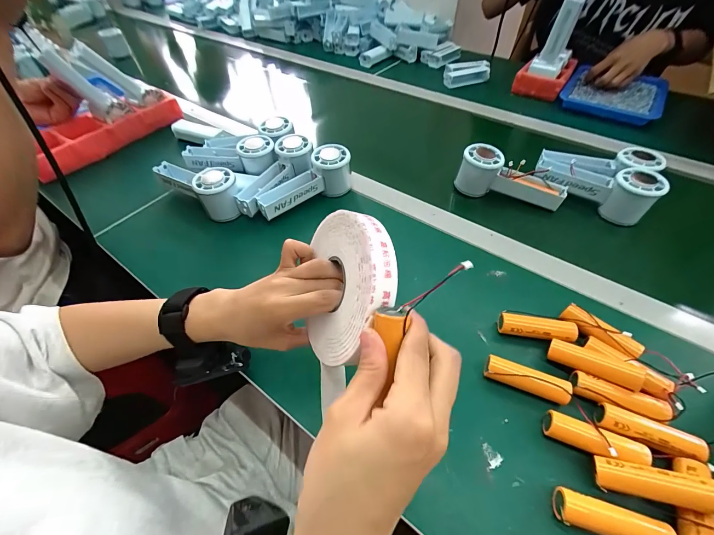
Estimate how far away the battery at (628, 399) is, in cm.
27.8
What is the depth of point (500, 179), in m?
0.442
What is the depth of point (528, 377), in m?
0.285
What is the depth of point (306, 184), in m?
0.429
